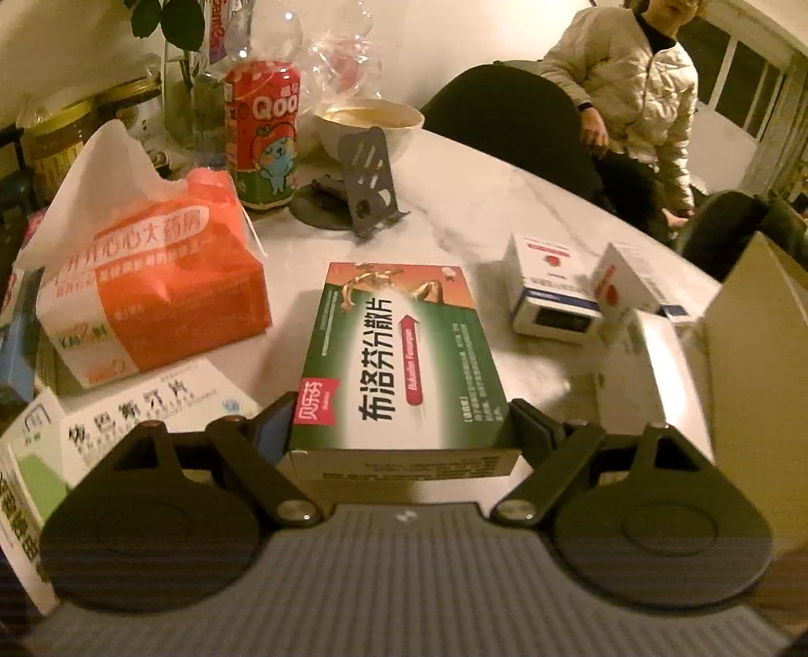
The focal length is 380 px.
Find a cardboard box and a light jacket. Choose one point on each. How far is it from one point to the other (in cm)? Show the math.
Cardboard box: at (402, 397), depth ≈ 13.3 cm
Light jacket: at (604, 62), depth ≈ 74.3 cm
Gap across the image ≈ 89.5 cm
Depth gap = 74.3 - 13.3 = 61.0 cm
Straight-line distance = sqrt(gap across the image^2 + depth gap^2) = sqrt(89.5^2 + 61.0^2) = 108.3 cm
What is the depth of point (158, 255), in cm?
15.6
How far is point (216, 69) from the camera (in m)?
0.256
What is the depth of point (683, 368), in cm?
16.3
